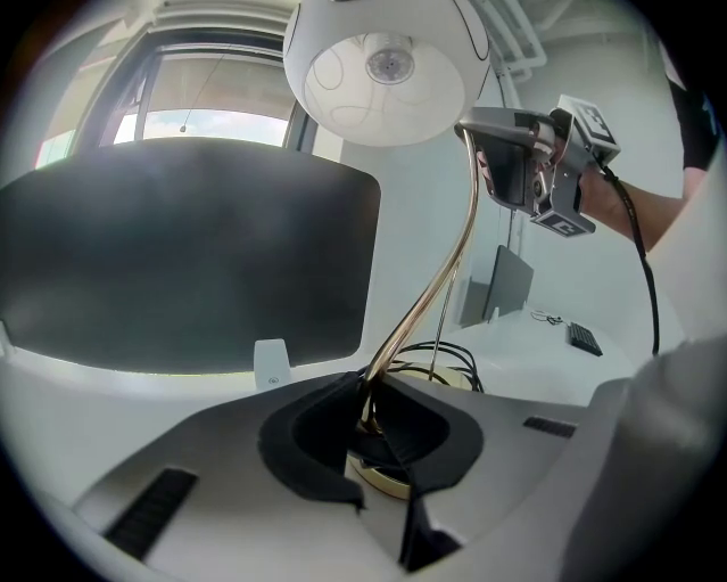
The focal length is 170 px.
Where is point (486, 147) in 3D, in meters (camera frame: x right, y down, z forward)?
(0.148, -0.173, 0.143)

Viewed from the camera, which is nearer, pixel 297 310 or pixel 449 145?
pixel 297 310

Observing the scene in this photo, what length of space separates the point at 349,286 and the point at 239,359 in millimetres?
143

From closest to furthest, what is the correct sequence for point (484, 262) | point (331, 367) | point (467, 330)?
1. point (331, 367)
2. point (467, 330)
3. point (484, 262)

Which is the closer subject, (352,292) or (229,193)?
(229,193)

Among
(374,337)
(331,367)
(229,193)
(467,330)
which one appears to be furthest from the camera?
(467,330)

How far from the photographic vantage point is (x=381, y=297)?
13.41 inches

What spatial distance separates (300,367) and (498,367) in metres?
0.347

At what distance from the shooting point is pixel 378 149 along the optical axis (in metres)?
0.255

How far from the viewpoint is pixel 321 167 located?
0.144m

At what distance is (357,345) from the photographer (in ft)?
0.735

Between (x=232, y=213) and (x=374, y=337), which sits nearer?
(x=232, y=213)

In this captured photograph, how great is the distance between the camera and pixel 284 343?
6.75 inches

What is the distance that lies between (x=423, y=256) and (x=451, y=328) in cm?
32.7

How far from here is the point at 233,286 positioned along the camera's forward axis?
133 millimetres

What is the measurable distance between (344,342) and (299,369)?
7.4 cm

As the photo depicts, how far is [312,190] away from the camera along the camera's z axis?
14.6 centimetres

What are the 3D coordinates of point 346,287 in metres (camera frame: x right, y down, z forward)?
(-0.019, -0.004, 0.193)

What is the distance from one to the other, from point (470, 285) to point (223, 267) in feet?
2.323

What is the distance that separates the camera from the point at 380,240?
0.308 m

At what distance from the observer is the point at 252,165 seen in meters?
0.113

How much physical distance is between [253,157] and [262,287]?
118mm

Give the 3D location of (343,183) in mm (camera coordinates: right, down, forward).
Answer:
(-21, -110, 159)
